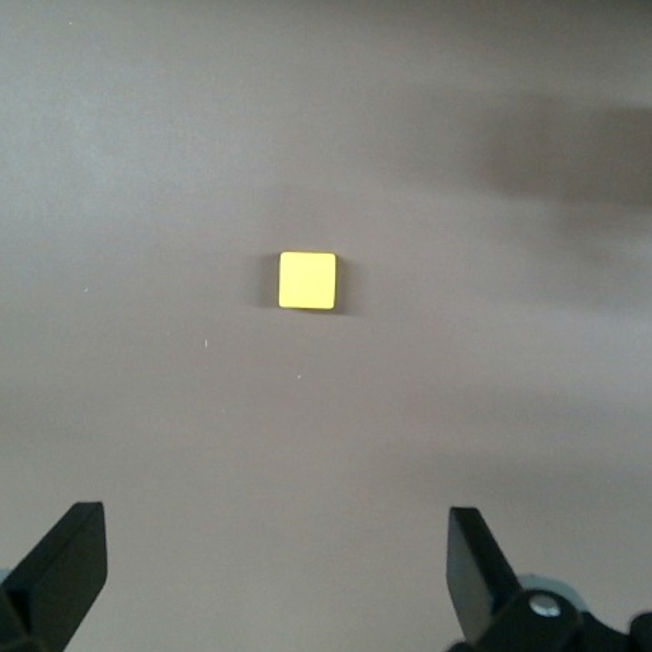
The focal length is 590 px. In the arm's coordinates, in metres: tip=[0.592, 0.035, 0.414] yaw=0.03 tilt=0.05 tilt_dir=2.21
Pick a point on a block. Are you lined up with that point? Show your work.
Block: pixel (308, 279)
Going straight down, the gripper lands at: (317, 336)
Gap right in the picture: about -0.006 m
Gap up in the picture: about 0.058 m
Picture right, in the arm's axes = (cos(yaw), sin(yaw)) = (cos(0.03), sin(0.03)) = (1.000, 0.030)
Picture up, in the arm's axes = (-sin(yaw), cos(yaw)) = (-0.030, 1.000)
Move = gap right * picture right + gap up * picture up = -0.006 * (1.000, 0.030) + 0.058 * (-0.030, 1.000) = (-0.008, 0.058) m
Goal = tip + move = (0.592, 0.035) + (-0.008, 0.058) = (0.584, 0.093) m
Distance to move = sqrt((-0.008)^2 + 0.058^2) = 0.059 m
Lined up (within 0.02 m)? 0.059 >= 0.02, so no
